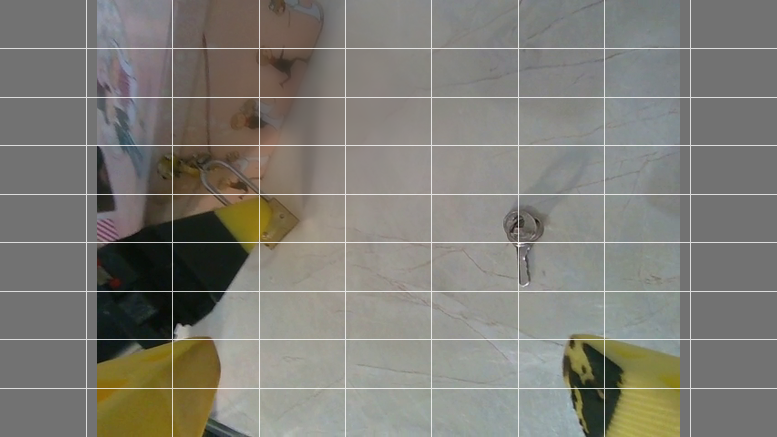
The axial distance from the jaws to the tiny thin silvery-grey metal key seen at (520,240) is 71 mm.
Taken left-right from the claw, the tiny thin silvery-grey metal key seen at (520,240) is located 59 mm right.
